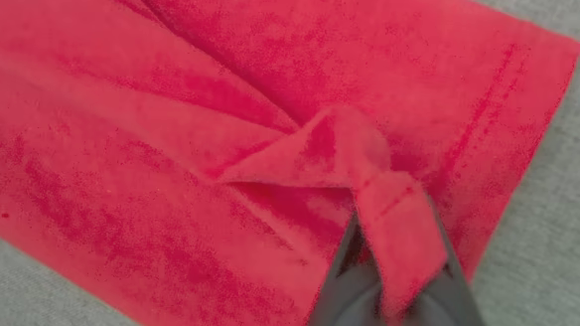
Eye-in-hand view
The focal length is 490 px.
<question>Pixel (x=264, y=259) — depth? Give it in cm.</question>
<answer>15.0 centimeters, roughly.</answer>
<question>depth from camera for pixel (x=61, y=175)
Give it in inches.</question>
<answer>Its depth is about 6.9 inches.</answer>
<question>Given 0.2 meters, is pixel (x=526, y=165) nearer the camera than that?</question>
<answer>Yep.</answer>
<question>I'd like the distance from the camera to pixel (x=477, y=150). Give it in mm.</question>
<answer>126 millimeters.</answer>
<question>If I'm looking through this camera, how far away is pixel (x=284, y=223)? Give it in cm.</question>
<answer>Depth: 14.1 centimeters.</answer>
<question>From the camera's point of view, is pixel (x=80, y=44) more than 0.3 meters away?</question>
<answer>Nope.</answer>
